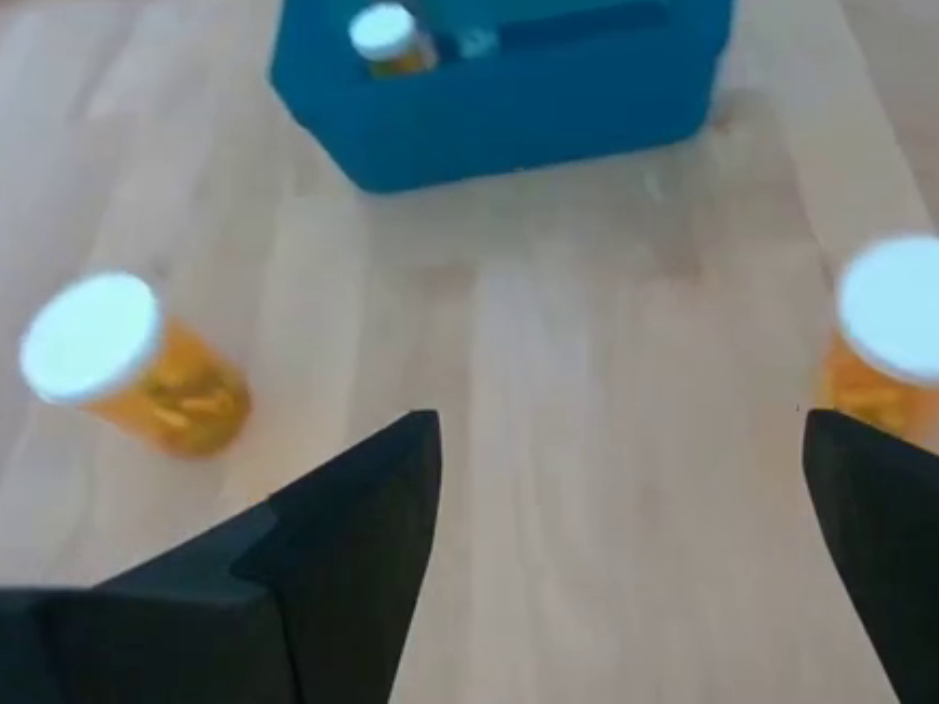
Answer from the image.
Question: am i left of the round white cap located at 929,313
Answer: yes

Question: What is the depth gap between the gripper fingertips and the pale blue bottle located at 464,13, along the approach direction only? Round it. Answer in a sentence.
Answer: Ignoring sideways offset, the pale blue bottle located at 464,13 is ahead of the fingertips along the gripper's axis by 27 cm.

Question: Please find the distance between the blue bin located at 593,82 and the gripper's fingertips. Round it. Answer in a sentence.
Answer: Measured at the fingertips, my distance to the blue bin located at 593,82 is 20 cm.

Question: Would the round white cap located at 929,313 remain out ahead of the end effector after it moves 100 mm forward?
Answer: no

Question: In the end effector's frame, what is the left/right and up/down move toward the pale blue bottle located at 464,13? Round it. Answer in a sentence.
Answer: To line the gripper up with the pale blue bottle located at 464,13 in its own frame, it should move 6 cm left and 8 cm up.

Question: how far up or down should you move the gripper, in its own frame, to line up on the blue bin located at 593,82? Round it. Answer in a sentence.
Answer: For the arm to point straight at the blue bin located at 593,82, its up/down shift in the gripper frame is 5 cm up.

